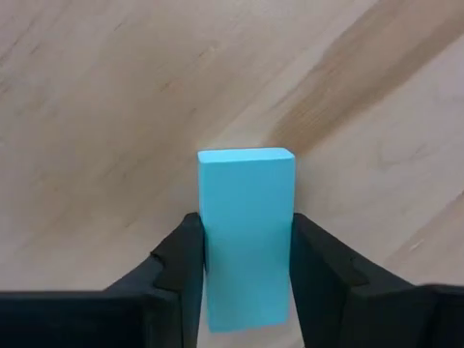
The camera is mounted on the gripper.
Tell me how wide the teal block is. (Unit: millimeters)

roughly 26 millimeters

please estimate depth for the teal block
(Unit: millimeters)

89 millimeters.

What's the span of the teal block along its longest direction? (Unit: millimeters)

Estimated 58 millimeters.

